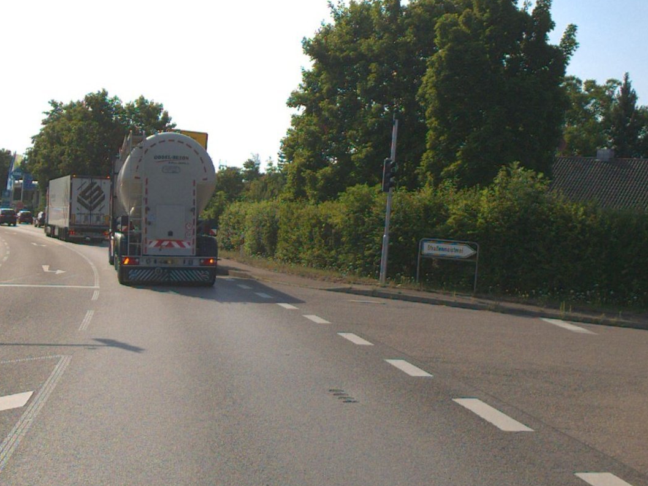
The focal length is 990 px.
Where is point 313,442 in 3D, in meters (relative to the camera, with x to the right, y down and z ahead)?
(-0.08, 1.35, 7.08)

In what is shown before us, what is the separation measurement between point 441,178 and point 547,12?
5957mm

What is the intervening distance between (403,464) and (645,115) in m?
72.3

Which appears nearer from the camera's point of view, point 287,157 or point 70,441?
point 70,441

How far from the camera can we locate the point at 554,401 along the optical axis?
937cm

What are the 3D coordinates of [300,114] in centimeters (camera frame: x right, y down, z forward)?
(-99, -509, 4104)

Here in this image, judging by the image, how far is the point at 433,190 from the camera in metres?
32.3

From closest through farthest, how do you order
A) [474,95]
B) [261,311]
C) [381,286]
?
[261,311]
[381,286]
[474,95]

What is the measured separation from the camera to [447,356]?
1278 centimetres

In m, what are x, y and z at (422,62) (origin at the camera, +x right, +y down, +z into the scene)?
(3.58, -6.30, 36.48)

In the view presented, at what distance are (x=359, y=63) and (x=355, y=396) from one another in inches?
1147

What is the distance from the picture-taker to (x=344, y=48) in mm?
39085

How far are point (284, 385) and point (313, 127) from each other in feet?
97.3

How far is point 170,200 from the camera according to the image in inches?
972

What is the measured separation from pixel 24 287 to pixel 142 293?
2889 mm

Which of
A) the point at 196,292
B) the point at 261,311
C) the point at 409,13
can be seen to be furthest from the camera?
the point at 409,13

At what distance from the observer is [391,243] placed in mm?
28504

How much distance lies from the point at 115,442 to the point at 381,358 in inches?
222

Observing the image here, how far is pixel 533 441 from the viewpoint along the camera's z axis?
24.4 ft

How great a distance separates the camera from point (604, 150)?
66.9 metres

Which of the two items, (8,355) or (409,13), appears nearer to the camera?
(8,355)

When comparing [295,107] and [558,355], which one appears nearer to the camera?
[558,355]

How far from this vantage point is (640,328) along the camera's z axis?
857 inches
